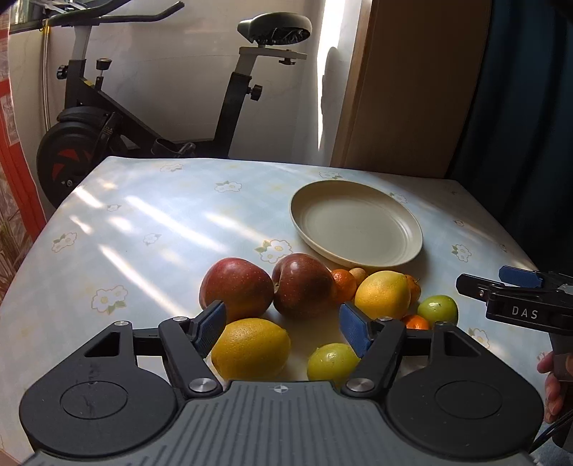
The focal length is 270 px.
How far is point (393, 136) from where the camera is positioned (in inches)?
21.17

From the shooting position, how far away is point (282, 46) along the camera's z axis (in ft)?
2.26

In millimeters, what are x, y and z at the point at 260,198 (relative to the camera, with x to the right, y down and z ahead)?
(-40, -69, 433)

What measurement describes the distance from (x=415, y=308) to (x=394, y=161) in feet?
1.33

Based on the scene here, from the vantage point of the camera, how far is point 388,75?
0.44 m

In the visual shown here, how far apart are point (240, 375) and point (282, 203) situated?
0.961 ft

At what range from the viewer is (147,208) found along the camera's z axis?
1.243 ft

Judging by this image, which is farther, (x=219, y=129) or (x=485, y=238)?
(x=219, y=129)

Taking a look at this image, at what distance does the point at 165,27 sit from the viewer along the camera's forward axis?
0.72 m

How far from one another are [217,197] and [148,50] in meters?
0.91

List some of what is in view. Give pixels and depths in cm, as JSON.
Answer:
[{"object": "small lime-green fruit", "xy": [331, 362], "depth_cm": 21.0}, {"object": "exercise bike", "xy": [118, 118], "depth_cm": 69.8}, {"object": "flowered tabletop", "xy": [150, 215], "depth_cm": 36.9}, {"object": "yellow citrus", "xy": [251, 350], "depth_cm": 19.4}]

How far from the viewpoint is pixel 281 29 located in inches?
21.13

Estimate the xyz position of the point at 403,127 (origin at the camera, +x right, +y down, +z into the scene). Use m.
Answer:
(0.268, -0.256, 0.524)

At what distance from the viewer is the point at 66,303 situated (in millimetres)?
235

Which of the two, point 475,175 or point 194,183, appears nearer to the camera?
point 194,183

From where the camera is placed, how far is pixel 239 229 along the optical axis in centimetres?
36.9

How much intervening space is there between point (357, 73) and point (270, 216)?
0.35m

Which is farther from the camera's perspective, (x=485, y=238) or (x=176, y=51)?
(x=176, y=51)
